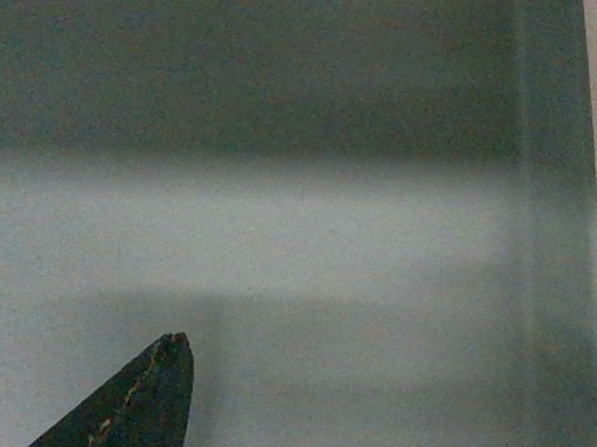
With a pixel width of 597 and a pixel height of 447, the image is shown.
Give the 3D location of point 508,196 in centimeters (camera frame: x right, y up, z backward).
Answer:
(4.1, 0.5, -12.0)

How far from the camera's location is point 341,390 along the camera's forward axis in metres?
0.113

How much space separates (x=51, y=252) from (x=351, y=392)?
62 millimetres

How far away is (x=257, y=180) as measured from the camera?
126 millimetres

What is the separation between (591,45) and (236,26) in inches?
2.97

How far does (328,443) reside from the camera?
0.363 ft

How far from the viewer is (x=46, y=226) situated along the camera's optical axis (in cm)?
12.8

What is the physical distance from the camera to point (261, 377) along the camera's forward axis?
0.114 m

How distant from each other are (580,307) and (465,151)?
3.7 centimetres

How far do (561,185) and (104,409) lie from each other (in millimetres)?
89

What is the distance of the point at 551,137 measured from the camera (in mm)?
122

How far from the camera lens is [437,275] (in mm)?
116

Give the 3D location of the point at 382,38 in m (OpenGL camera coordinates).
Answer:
(0.018, 0.038, -0.131)

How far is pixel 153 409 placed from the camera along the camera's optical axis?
0.294ft

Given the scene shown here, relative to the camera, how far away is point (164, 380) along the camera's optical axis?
0.093 metres

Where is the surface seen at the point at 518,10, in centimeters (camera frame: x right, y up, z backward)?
(4.7, 4.6, -13.1)
